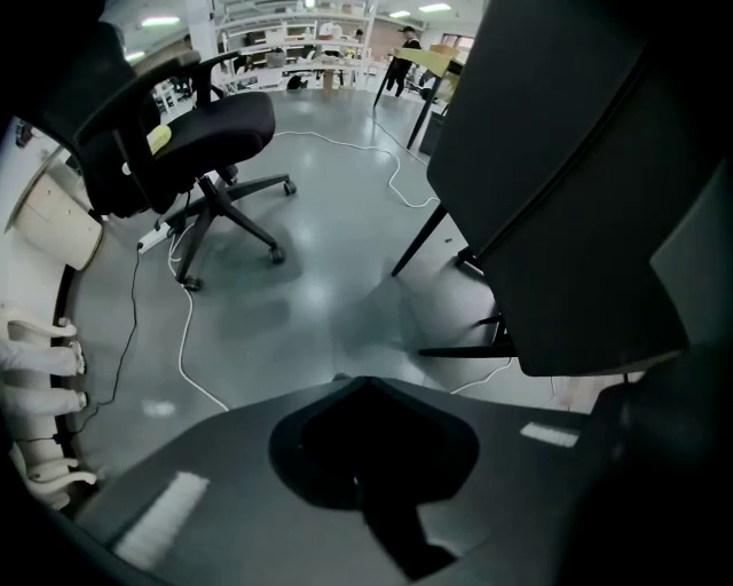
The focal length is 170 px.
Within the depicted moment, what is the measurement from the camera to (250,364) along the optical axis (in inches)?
13.46

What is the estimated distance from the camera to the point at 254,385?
1.085ft

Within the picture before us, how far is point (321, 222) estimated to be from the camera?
0.48 m

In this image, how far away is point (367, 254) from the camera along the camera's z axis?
1.562ft

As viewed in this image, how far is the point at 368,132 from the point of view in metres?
0.69

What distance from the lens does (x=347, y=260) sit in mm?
460

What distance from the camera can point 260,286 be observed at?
39.7cm

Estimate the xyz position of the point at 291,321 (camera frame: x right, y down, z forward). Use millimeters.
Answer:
(-179, 68, 389)

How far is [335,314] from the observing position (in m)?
0.41

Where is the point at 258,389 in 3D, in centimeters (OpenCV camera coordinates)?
(-25.0, 22.5, 32.9)

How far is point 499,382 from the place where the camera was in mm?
437

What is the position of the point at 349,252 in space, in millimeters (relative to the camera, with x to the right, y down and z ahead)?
(-47, -111, 468)
